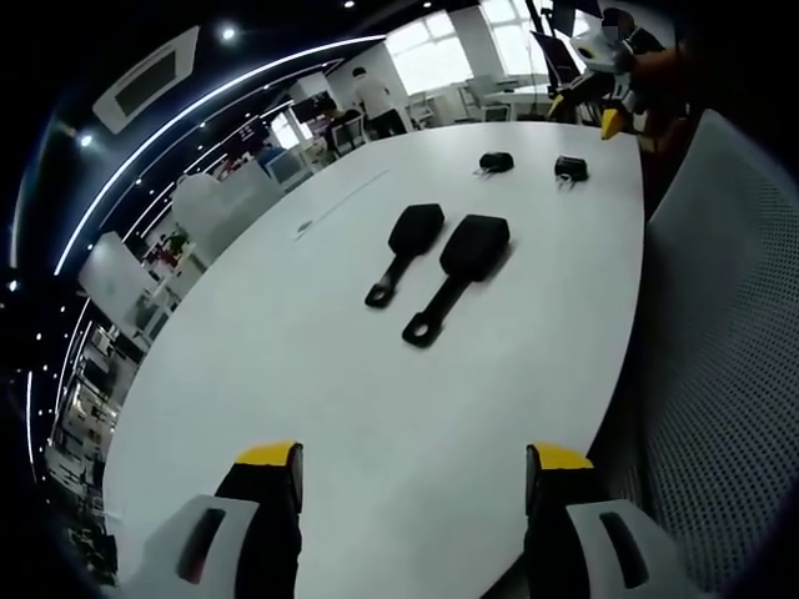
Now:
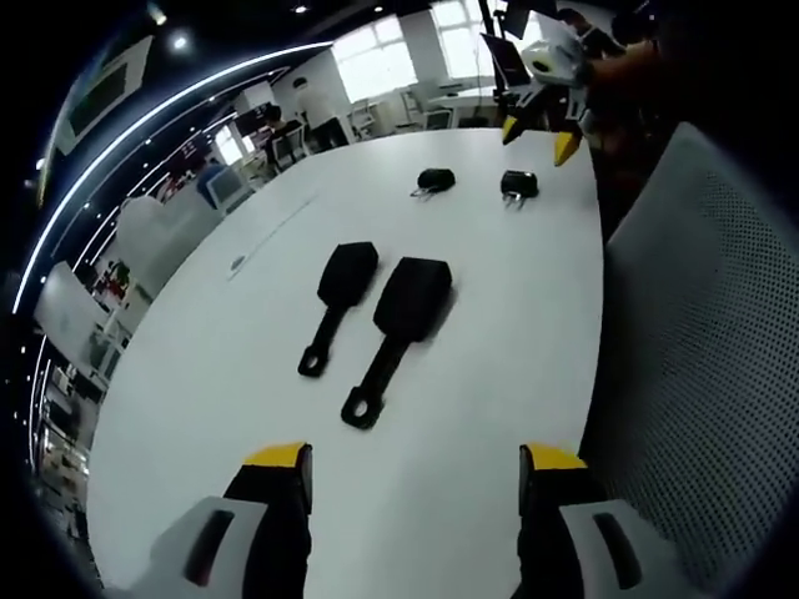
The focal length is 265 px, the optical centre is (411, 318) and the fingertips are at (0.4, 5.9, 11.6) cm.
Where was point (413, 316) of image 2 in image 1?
[474, 262]
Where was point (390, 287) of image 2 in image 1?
[455, 237]
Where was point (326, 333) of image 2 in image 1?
[394, 274]
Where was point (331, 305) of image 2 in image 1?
[399, 253]
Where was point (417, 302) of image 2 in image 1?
[479, 246]
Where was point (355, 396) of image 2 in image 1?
[417, 320]
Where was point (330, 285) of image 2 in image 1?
[399, 237]
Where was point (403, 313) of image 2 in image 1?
[466, 259]
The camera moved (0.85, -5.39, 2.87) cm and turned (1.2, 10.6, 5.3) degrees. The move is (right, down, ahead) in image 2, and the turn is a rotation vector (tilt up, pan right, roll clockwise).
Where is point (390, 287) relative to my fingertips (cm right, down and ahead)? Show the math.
In image 1: (455, 237)
Lens distortion: too large to triangulate
Depth by eye ≈ 23.6 cm
Right of the camera = (x − centre x) × depth ÷ focal length = (390 − 411) × 23.6 ÷ 265 = -1.9 cm
Down from the camera = (y − centre y) × depth ÷ focal length = (287 − 318) × 23.6 ÷ 265 = -2.8 cm
Offset = (right, down, depth) − fingertips = (-1.9, -2.8, 23.6) − (0.4, 5.9, 11.6) = (-2.3, -8.7, 12.0) cm
Is that point where the fingertips would close? no
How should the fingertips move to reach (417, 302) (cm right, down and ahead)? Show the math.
In image 1: (479, 246)
Lens distortion: too large to triangulate
Depth by eye ≈ 21.7 cm
Right of the camera = (x − centre x) × depth ÷ focal length = (417 − 411) × 21.7 ÷ 265 = 0.5 cm
Down from the camera = (y − centre y) × depth ÷ focal length = (302 − 318) × 21.7 ÷ 265 = -1.3 cm
Offset = (right, down, depth) − fingertips = (0.5, -1.3, 21.7) − (0.4, 5.9, 11.6) = (0.1, -7.2, 10.1) cm
Is that point where the fingertips would close? no
